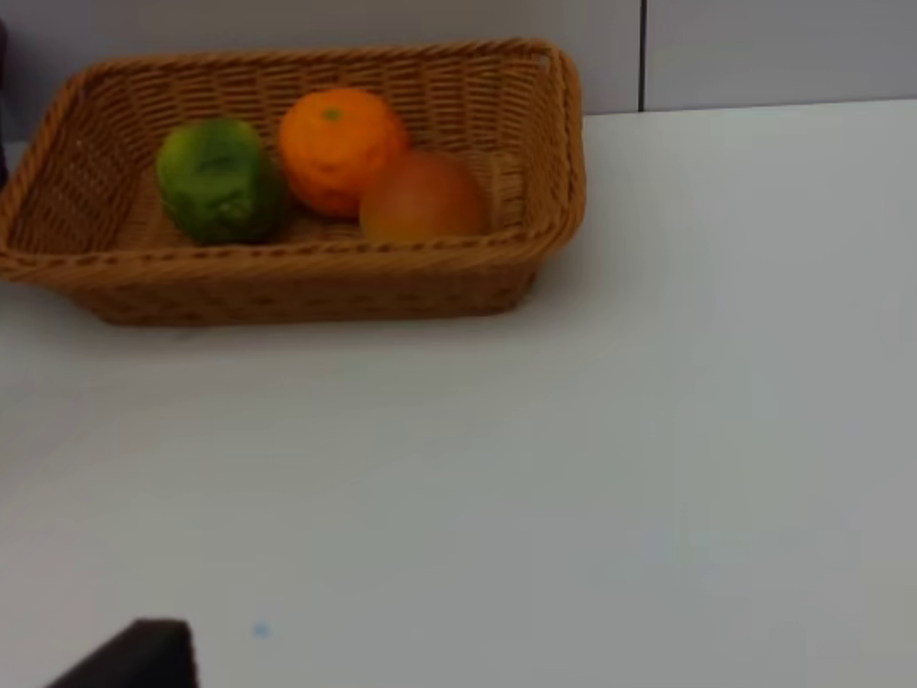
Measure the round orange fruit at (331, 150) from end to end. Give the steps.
True size ~ 7.0 cm
Edge pixels: (296, 195), (375, 95)
Size in pixels = sqrt((375 - 296)**2 + (195 - 95)**2) = 127 px
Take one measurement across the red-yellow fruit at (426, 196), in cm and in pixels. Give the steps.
True size ~ 6.3 cm
Edge pixels: (363, 196), (486, 196)
Size in pixels = 486 - 363 = 123 px
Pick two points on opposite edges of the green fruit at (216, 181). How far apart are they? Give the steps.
True size ~ 6.2 cm
Edge pixels: (159, 184), (281, 178)
Size in pixels = sqrt((281 - 159)**2 + (184 - 178)**2) = 122 px
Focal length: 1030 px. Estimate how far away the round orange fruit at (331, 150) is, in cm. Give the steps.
Distance from the camera = focal length * true size / size in pixels = 1030 * 7.0 / 127 = 56.8 cm
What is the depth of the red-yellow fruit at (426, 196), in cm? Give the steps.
Distance from the camera = focal length * true size / size in pixels = 1030 * 6.3 / 123 = 52.8 cm
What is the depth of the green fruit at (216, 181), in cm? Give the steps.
Distance from the camera = focal length * true size / size in pixels = 1030 * 6.2 / 122 = 52.3 cm
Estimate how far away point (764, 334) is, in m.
0.522
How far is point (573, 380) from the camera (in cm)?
50.8
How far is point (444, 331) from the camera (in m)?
0.539
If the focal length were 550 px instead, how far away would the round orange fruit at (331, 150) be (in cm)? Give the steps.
Distance from the camera = focal length * true size / size in pixels = 550 * 7.0 / 127 = 30.3 cm
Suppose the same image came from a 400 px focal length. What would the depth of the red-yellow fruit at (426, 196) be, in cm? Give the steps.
Distance from the camera = focal length * true size / size in pixels = 400 * 6.3 / 123 = 20.5 cm
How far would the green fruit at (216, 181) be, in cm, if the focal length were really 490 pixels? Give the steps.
Distance from the camera = focal length * true size / size in pixels = 490 * 6.2 / 122 = 24.9 cm
